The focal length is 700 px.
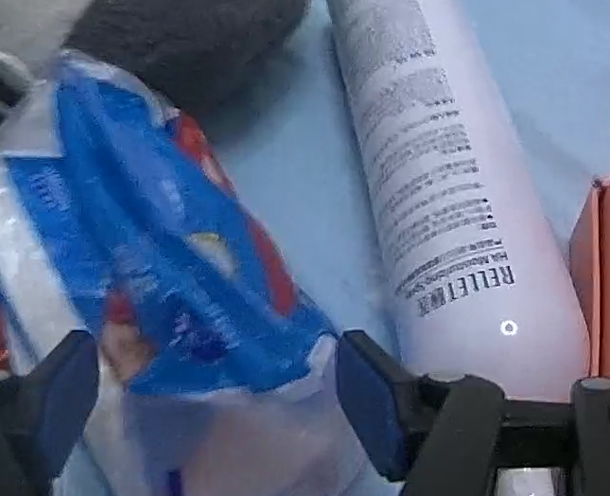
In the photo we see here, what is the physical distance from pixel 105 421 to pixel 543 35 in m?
0.274

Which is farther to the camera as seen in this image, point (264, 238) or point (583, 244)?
point (583, 244)

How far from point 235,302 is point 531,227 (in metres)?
0.099

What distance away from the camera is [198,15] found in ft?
0.778

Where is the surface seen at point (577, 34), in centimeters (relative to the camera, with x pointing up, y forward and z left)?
(10.5, 33.0, -14.2)

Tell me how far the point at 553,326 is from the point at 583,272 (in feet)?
0.164

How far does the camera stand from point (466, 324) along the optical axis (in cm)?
19.8

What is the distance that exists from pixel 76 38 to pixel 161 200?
89 millimetres

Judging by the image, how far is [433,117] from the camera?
235mm

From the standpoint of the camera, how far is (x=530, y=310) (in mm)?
195

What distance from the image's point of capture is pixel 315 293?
0.830 feet

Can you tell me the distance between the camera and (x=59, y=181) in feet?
0.681

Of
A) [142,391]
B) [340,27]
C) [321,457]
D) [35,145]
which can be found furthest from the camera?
[340,27]

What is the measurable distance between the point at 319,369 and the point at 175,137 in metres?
0.083

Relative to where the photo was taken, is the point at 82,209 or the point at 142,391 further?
the point at 82,209

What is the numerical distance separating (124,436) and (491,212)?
12.5 cm

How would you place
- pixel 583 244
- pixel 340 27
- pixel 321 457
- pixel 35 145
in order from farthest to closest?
pixel 340 27 > pixel 583 244 > pixel 35 145 > pixel 321 457

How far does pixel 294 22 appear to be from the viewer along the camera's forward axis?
10.66 inches

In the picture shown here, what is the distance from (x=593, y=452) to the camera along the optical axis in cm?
7.4

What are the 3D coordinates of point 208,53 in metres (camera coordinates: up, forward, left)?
(0.070, 0.246, 0.034)

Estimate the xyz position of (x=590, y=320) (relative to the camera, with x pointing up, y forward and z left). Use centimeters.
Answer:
(-2.4, 21.3, -9.2)

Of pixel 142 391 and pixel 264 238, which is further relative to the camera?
pixel 264 238

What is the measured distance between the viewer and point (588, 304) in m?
0.219
